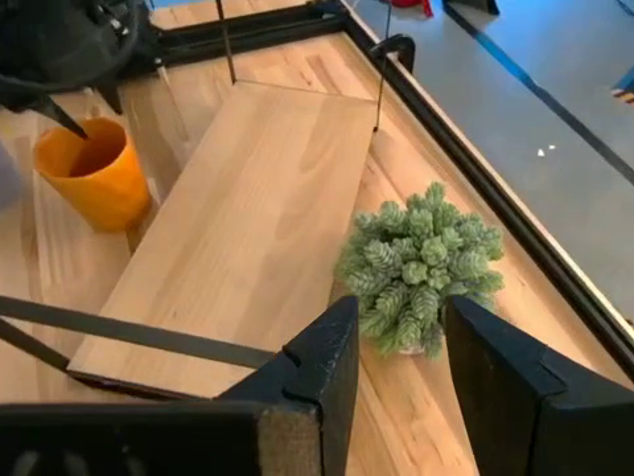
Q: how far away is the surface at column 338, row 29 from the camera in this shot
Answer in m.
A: 0.736 m
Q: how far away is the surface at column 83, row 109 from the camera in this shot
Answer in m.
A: 0.631 m
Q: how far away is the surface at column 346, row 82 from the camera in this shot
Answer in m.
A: 0.657 m
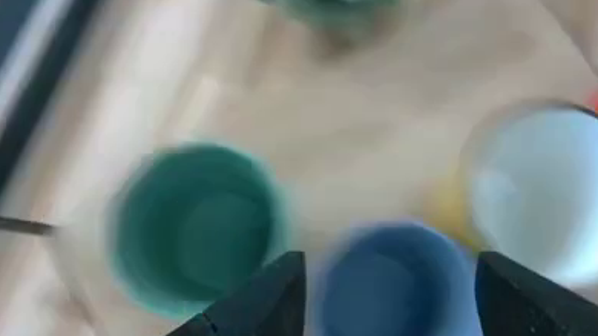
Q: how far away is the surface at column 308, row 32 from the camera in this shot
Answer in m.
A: 0.421 m
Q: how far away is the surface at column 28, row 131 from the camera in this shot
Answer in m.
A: 0.401 m
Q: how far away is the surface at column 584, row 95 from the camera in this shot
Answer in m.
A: 0.358 m
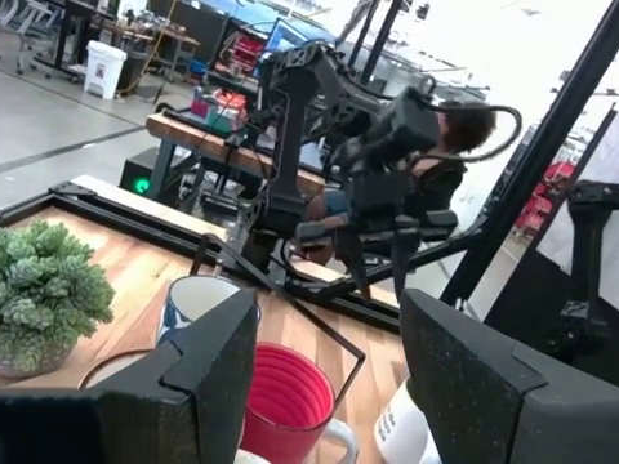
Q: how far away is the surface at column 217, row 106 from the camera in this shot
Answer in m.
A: 1.990 m
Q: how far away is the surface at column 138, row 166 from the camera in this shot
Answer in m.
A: 2.185 m
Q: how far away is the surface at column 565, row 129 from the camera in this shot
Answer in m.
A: 0.639 m
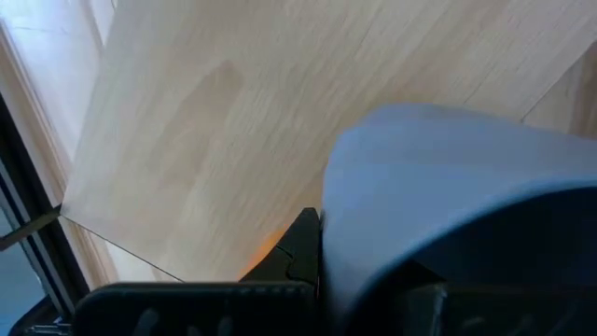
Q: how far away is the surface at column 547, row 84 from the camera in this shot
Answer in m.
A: 0.134 m
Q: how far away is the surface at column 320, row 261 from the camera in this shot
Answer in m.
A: 0.071 m
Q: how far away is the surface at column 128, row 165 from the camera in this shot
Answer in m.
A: 0.177 m
